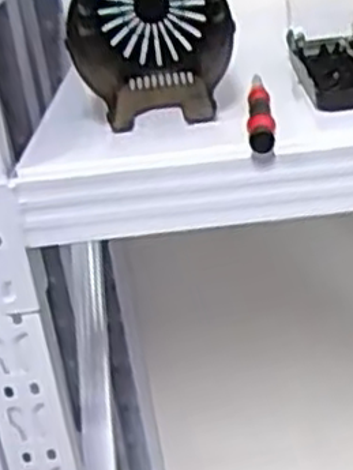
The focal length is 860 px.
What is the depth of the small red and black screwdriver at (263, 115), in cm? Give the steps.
Edges: (260, 78), (260, 156)
Physical size across the view ≈ 5.4 cm
Size in pixels = 156 - 78 = 78 px
Distance = focal length × physical size / size in pixels = 860 × 5.4 / 78 = 59.5 cm
